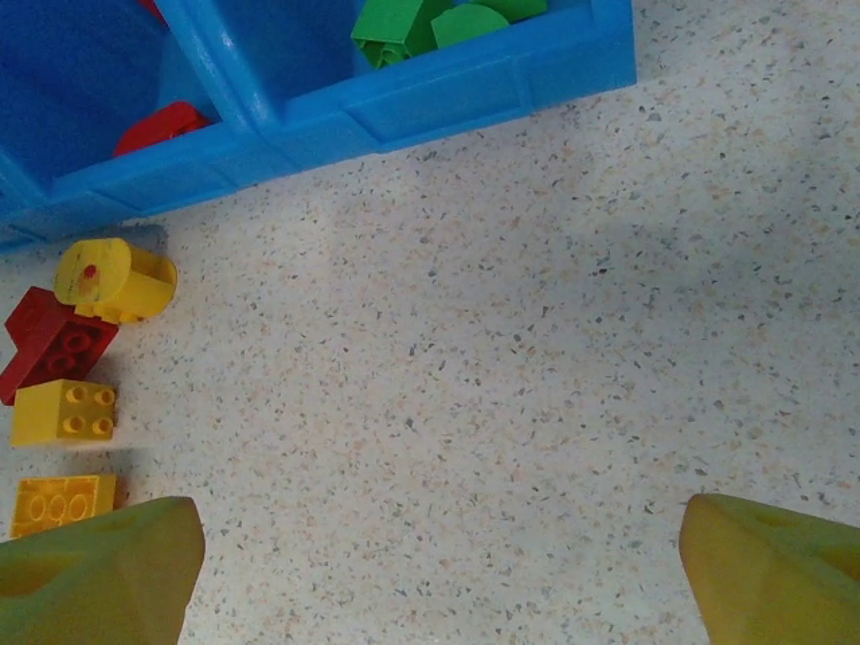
### Next: overall length of the round yellow lego @ column 117, row 282. No need to be exact. Use a full sentence.
End to end, the round yellow lego @ column 117, row 282 spans about 7 cm.

### How far are the square yellow lego @ column 63, row 410 and the round yellow lego @ column 117, row 282 from each other? No need to be exact. Use a full sentence.
The distance from the square yellow lego @ column 63, row 410 to the round yellow lego @ column 117, row 282 is 7 cm.

### Judging by the image, how wide do you think the square yellow lego @ column 63, row 410 is? No need to be exact. Use a full sentence.
The square yellow lego @ column 63, row 410 has a width of 3 cm.

